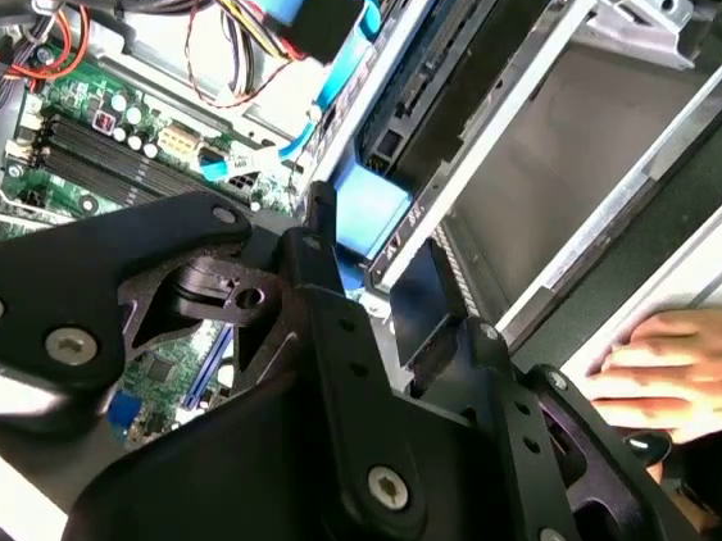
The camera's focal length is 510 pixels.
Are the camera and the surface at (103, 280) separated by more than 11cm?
nope
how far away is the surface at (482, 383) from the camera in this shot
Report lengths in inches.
Its depth is about 3.9in.
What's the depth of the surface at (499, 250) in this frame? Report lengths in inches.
That's 9.7in.
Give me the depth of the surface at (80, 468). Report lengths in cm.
The depth is 6.2cm.
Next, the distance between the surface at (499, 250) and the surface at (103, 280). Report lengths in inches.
Roughly 8.0in.
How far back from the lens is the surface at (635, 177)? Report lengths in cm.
Depth: 15.3cm.
